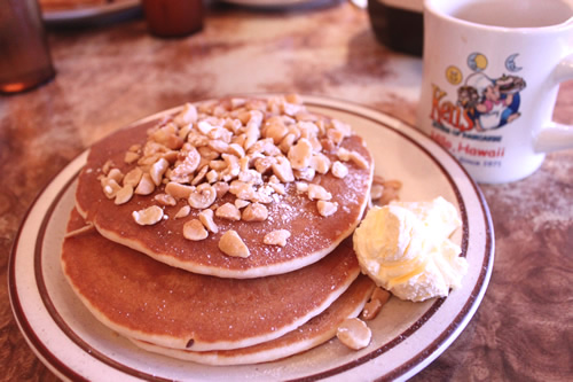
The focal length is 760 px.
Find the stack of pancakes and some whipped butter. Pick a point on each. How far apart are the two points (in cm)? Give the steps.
Stack of pancakes: at (197, 266), depth ≈ 36.7 cm
Whipped butter: at (411, 248), depth ≈ 37.0 cm
Difference across the image ≈ 10.4 cm
Depth difference = 37.0 - 36.7 = 0.3 cm
Total distance = √(difference across the image² + depth difference²) = √(10.4² + 0.3²) = 10.4 cm
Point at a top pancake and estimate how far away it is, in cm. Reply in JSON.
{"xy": [252, 233], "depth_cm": 38.0}
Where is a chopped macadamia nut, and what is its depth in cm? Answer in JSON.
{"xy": [354, 333], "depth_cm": 36.2}
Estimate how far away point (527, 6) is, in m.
0.469
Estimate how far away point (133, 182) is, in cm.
40.9
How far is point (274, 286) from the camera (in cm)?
37.6
